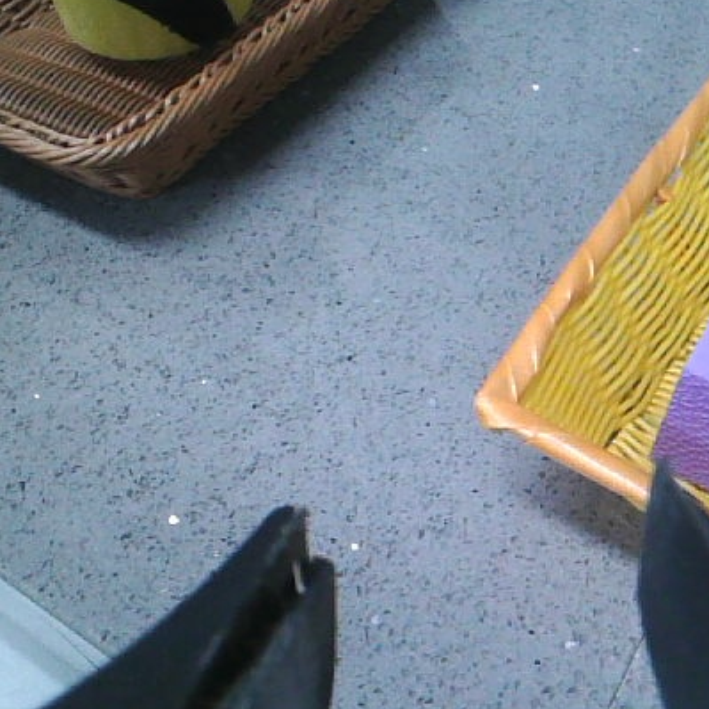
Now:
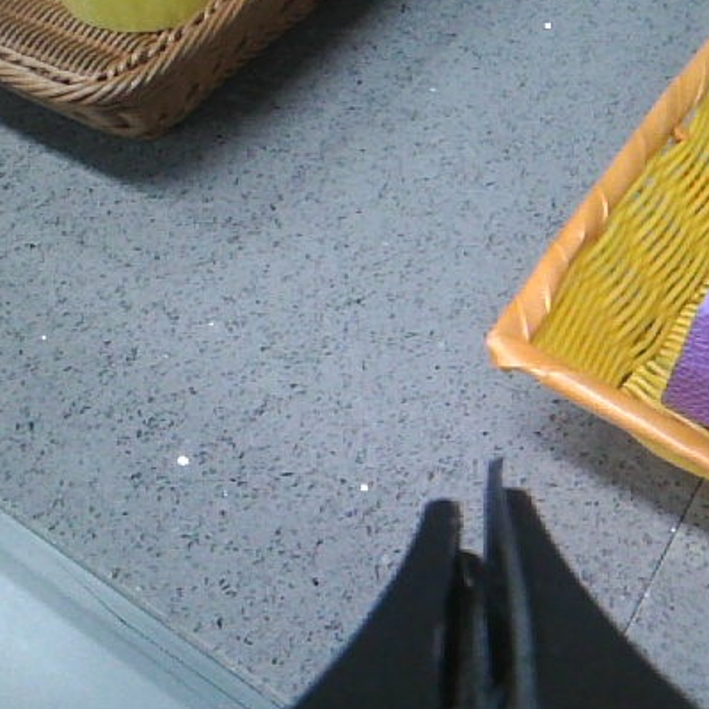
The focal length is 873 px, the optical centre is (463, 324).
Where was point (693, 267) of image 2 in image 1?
[679, 325]
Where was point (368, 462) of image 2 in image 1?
[358, 521]
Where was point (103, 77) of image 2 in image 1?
[101, 140]
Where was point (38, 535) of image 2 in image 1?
[26, 596]
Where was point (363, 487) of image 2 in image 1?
[353, 546]
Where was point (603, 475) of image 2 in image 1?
[593, 533]
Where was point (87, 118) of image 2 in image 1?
[85, 178]
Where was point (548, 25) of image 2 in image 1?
[536, 87]
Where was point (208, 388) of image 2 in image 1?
[199, 446]
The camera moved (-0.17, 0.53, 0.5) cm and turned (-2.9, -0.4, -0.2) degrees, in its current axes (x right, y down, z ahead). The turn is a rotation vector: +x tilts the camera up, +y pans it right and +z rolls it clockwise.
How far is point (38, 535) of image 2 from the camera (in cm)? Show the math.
Same point in image 1: (26, 596)
Lens distortion: small
Without the rotation = (26, 596) rotated by (2.9, 0.4, 0.2) degrees = (39, 546)
Shift in y = 546 - 535 = 11 px
Pixels from centre = 546 - 324 = 222 px
Depth = (focal length * move down - pixels from centre * move ahead) / shift = (873 * 0.53 - 222 * 0.5) / 11 = (462.69 - 111) / 11 = 351.69 / 11 = 32.0 cm
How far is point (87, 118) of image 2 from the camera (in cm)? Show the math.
Same point in image 1: (85, 178)
Lens distortion: small
Without the rotation = (85, 178) rotated by (2.9, 0.4, 0.2) degrees = (89, 131)
Shift in y = 131 - 118 = 13 px
Pixels from centre = 131 - 324 = -193 px
Depth = (focal length * move down - pixels from centre * move ahead) / shift = (873 * 0.53 - (-193) * 0.5) / 13 = (462.69 - (-96.5)) / 13 = 559.19 / 13 = 43.0 cm
